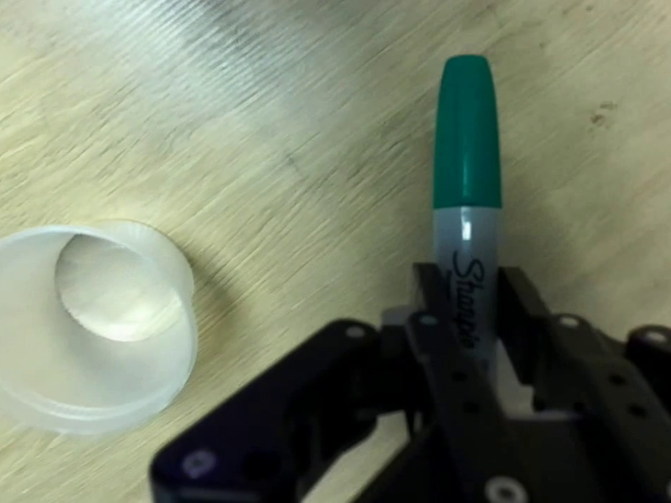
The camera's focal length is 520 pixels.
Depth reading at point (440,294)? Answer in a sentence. The picture puts point (440,294) at a depth of 142 mm.
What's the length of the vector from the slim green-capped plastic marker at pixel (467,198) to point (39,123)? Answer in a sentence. From the slim green-capped plastic marker at pixel (467,198) to point (39,123) it is 264 mm.
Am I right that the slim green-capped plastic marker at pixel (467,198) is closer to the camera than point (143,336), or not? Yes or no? yes
